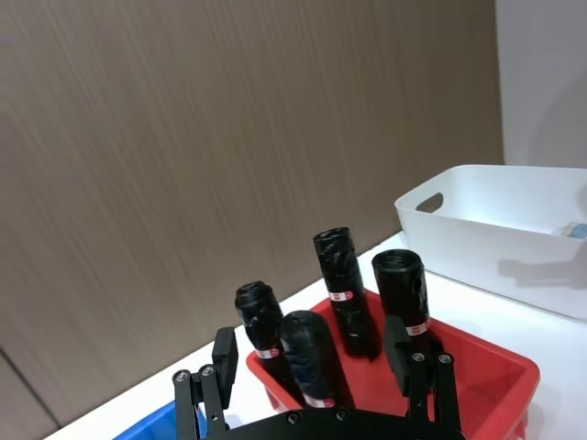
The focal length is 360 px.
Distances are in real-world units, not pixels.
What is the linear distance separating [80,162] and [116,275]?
0.158 m

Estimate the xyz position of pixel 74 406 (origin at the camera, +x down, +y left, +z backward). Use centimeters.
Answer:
(26.8, 30.7, -50.0)

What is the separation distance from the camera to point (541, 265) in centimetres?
41.5

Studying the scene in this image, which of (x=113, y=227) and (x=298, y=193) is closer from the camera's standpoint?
(x=113, y=227)

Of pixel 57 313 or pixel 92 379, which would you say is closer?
pixel 57 313

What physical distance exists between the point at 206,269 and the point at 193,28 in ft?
1.124

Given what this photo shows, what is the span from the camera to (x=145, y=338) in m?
0.531

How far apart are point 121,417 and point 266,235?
12.86 inches

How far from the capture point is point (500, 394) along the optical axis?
34.5 cm

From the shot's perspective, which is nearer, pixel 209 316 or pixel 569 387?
pixel 569 387

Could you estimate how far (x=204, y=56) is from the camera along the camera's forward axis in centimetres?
49.7

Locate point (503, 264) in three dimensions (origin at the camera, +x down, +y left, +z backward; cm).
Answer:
(6.3, -26.6, -45.6)

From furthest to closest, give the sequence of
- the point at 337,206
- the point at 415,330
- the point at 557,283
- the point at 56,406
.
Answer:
the point at 337,206
the point at 56,406
the point at 557,283
the point at 415,330

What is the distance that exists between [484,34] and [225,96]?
1.932 feet

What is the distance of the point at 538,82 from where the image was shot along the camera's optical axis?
736 mm

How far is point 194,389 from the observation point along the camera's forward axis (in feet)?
0.512

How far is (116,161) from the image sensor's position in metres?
0.469

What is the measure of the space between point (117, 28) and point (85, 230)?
257mm

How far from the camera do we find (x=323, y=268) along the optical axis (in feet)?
1.403

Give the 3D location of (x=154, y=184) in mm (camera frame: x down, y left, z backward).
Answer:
(-42, 194, -498)

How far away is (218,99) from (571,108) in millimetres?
683

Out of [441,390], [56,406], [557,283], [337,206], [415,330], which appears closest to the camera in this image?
[441,390]

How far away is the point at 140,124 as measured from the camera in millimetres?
475
